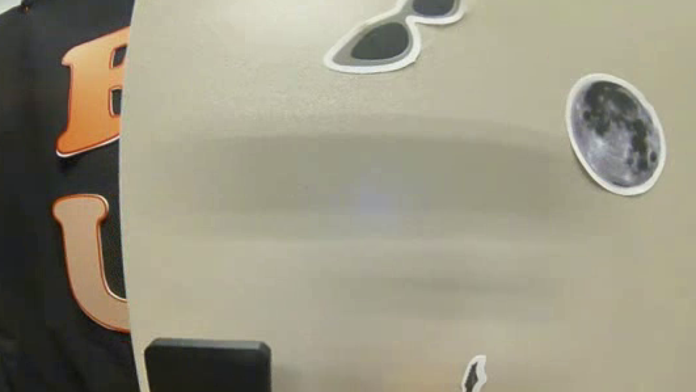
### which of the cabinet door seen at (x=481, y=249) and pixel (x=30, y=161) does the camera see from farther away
Pixel (x=30, y=161) is deeper.

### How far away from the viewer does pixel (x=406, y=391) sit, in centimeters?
About 12.0 centimeters from the camera.

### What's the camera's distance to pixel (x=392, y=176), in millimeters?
I'd estimate 128 millimeters.

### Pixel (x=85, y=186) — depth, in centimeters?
65.8 centimeters or so.

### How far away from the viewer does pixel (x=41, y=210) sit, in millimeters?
Looks like 671 millimeters.

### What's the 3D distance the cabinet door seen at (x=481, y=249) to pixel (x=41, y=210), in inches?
I get 32.3 inches.

